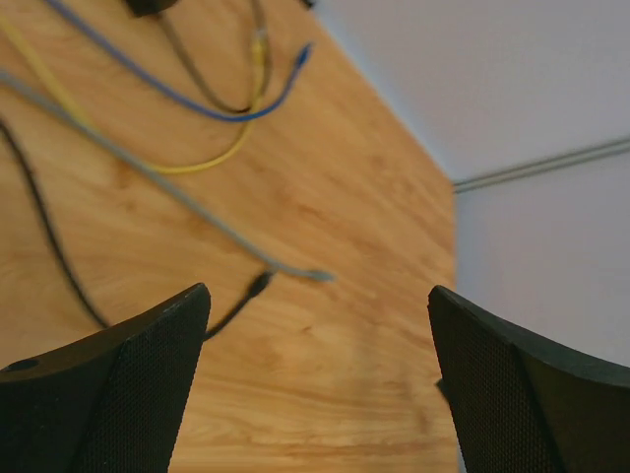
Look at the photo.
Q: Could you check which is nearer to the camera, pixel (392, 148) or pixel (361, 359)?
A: Pixel (361, 359).
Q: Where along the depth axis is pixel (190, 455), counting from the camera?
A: ~13.6 inches.
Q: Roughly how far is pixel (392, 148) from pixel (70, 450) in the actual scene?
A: ~30.3 inches.
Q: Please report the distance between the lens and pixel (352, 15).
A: ~25.2 inches.
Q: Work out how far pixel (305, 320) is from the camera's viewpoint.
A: ~19.5 inches.
